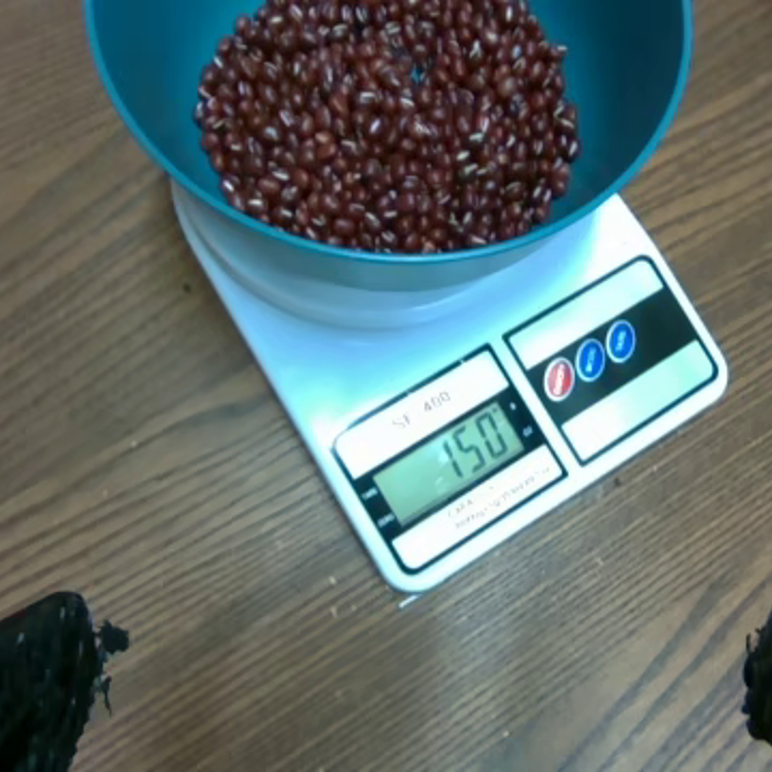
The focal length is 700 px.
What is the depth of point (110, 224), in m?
0.273
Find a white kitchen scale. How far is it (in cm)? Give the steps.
Position in the image: (472, 395)
Edges: (279, 399), (621, 202)
Apparent size = sqrt((621 - 279)^2 + (399 - 202)^2) = 395 px
Real size ≈ 15.0 cm
Distance from the camera = focal length * real size / apparent size = 700 * 15.0 / 395 = 26.6 cm
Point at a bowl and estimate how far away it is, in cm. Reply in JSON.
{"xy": [153, 35], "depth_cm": 20.9}
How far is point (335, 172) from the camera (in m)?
0.224
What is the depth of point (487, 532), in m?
0.243
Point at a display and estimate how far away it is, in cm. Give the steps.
Position in the image: (477, 442)
Edges: (386, 501), (510, 425)
Apparent size = sqrt((510 - 386)^2 + (501 - 425)^2) = 145 px
Real size ≈ 5.2 cm
Distance from the camera = focal length * real size / apparent size = 700 * 5.2 / 145 = 25.1 cm
